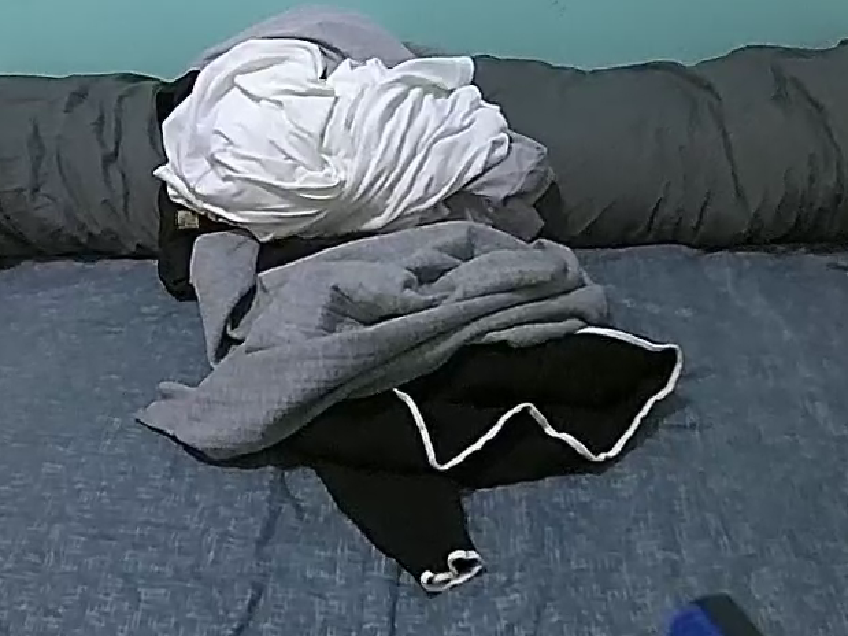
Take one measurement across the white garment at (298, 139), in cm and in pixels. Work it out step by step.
Actual size ≈ 41.4 cm
Endpoints: (163, 139), (510, 139)
Size in pixels = 510 − 163 = 347 px
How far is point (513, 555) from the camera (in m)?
0.625
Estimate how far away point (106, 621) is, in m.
0.605
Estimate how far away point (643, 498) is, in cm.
65.5
